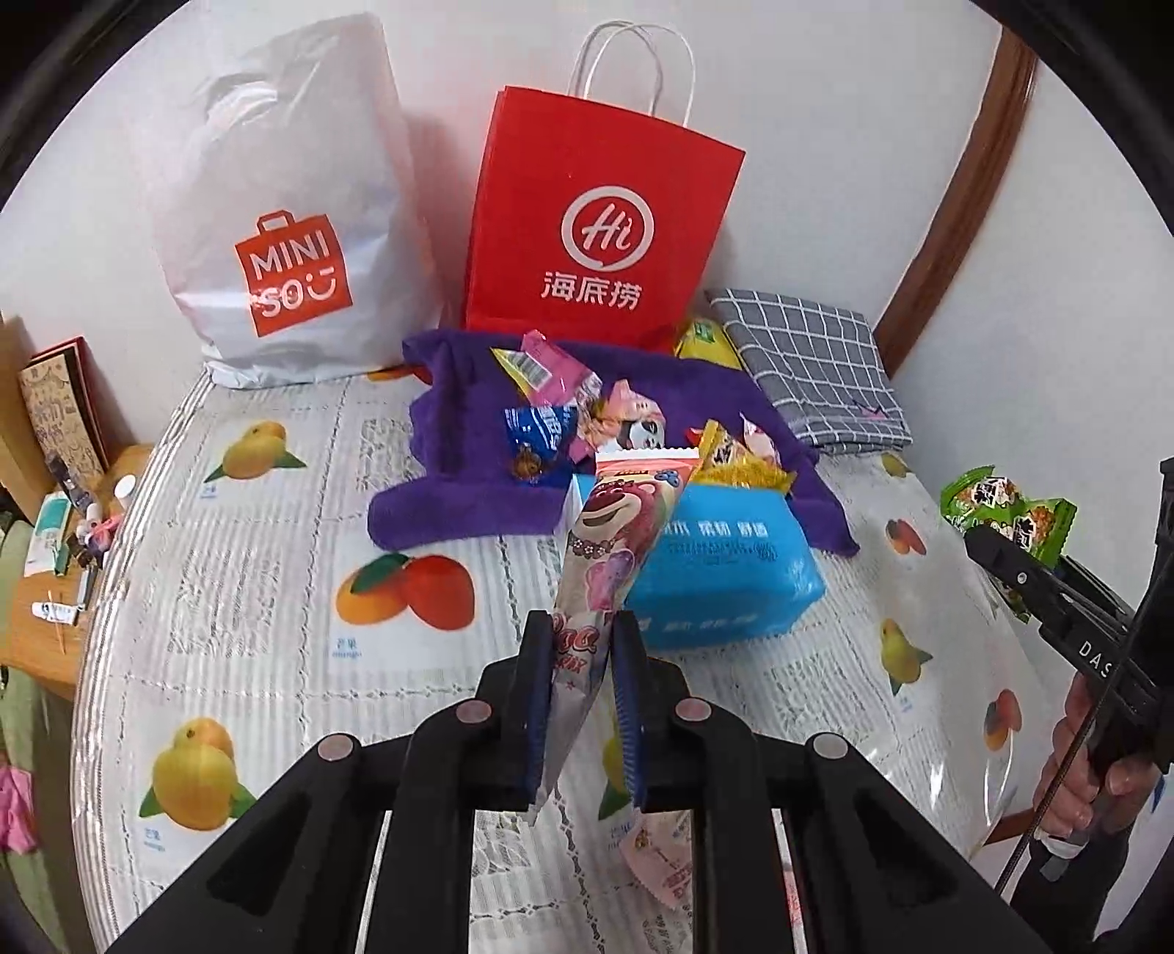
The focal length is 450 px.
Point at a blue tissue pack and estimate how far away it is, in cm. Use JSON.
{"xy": [726, 573], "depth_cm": 23.6}
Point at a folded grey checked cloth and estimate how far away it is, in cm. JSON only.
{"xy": [807, 366], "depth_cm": 51.7}
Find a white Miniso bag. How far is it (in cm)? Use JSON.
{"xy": [287, 213], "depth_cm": 22.4}
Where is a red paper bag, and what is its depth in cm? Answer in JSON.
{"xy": [602, 219], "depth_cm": 33.5}
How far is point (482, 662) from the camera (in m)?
0.231
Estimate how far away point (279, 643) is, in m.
0.201
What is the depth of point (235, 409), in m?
0.306
